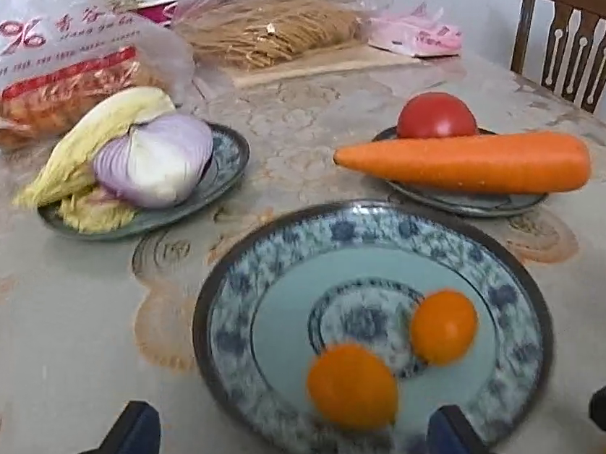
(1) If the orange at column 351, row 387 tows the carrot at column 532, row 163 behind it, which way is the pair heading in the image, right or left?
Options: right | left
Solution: left
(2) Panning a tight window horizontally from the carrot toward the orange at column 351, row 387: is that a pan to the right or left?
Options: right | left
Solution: left
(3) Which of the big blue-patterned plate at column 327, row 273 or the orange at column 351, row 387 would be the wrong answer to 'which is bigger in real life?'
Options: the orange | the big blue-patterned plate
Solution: the orange
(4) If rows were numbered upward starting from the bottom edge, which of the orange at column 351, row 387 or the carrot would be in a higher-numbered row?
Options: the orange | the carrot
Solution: the carrot
